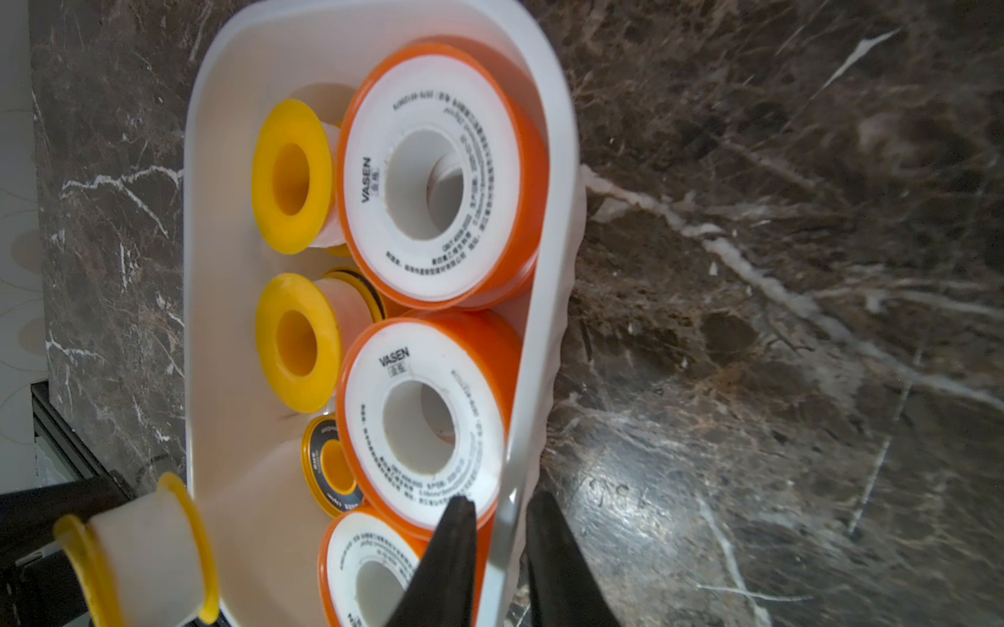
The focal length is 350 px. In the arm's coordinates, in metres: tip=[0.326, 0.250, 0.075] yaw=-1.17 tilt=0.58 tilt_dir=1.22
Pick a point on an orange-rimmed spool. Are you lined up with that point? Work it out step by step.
Orange-rimmed spool: pixel (343, 580)
Spot straight below the gripper: (502, 511)
Gap right in the picture: about -0.079 m
Gap up in the picture: about -0.059 m
Picture right, in the arm's axes = (cos(yaw), sin(yaw)) = (cos(-1.17), sin(-1.17)) = (0.390, -0.921)
Picture up, in the arm's axes = (-sin(yaw), cos(yaw)) = (0.921, 0.390)
Move = gap right * picture right + gap up * picture up = -0.079 * (0.390, -0.921) + (-0.059) * (0.921, 0.390) = (-0.085, 0.050) m
Goal = tip + move = (0.326, 0.250) + (-0.085, 0.050) = (0.241, 0.300) m
Length of the move = sqrt((-0.085)^2 + 0.050^2) = 0.099 m
Lined up (within 0.02 m)? 0.099 >= 0.02, so no
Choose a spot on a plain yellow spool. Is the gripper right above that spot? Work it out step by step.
Plain yellow spool: pixel (294, 192)
Spot straight below the gripper: (502, 511)
Gap right in the picture: about -0.109 m
Gap up in the picture: about 0.093 m
Picture right, in the arm's axes = (cos(yaw), sin(yaw)) = (cos(-1.17), sin(-1.17)) = (0.390, -0.921)
Picture up, in the arm's axes = (-sin(yaw), cos(yaw)) = (0.921, 0.390)
Move = gap right * picture right + gap up * picture up = -0.109 * (0.390, -0.921) + 0.093 * (0.921, 0.390) = (0.043, 0.137) m
Goal = tip + move = (0.326, 0.250) + (0.043, 0.137) = (0.369, 0.387) m
Length of the move = sqrt(0.043^2 + 0.137^2) = 0.144 m
Lined up (within 0.02 m)? 0.144 >= 0.02, so no
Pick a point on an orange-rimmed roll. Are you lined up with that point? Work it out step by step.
Orange-rimmed roll: pixel (406, 188)
Spot straight below the gripper: (502, 511)
Gap right in the picture: about -0.044 m
Gap up in the picture: about 0.087 m
Picture right, in the arm's axes = (cos(yaw), sin(yaw)) = (cos(-1.17), sin(-1.17)) = (0.390, -0.921)
Picture up, in the arm's axes = (-sin(yaw), cos(yaw)) = (0.921, 0.390)
Move = gap right * picture right + gap up * picture up = -0.044 * (0.390, -0.921) + 0.087 * (0.921, 0.390) = (0.063, 0.074) m
Goal = tip + move = (0.326, 0.250) + (0.063, 0.074) = (0.389, 0.324) m
Length of the move = sqrt(0.063^2 + 0.074^2) = 0.097 m
Lined up (within 0.02 m)? 0.097 >= 0.02, so no
